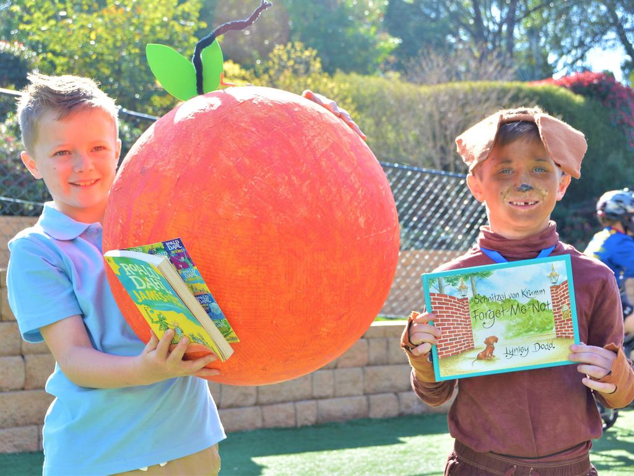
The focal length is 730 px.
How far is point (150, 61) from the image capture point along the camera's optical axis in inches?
89.5

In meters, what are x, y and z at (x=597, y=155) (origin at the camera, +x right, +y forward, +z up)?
(5.80, 15.03, 1.70)

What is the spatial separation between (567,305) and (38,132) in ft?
5.82

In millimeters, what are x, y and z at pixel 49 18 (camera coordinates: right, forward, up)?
(-5233, 14195, 4277)

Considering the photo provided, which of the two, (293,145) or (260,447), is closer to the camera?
(293,145)

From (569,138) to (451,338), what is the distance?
2.56 feet

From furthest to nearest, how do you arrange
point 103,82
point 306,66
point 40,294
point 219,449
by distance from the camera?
point 306,66 → point 103,82 → point 219,449 → point 40,294

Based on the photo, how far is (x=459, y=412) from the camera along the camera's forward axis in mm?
2555

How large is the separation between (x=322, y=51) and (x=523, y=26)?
1227 cm

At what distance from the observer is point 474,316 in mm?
2379

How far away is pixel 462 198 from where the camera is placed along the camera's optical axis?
8.44 metres

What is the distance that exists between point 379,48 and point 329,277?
27.5m

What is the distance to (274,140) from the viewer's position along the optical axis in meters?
1.90

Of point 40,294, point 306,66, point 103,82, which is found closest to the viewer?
point 40,294

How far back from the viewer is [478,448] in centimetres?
244

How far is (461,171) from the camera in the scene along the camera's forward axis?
13180 mm

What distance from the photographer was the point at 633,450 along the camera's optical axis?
5691 millimetres

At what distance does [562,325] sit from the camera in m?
2.34

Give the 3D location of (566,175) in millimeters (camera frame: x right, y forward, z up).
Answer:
(893, 2602, 225)

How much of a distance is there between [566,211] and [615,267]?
297 inches

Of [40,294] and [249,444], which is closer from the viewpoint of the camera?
[40,294]

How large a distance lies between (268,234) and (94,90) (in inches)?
36.9
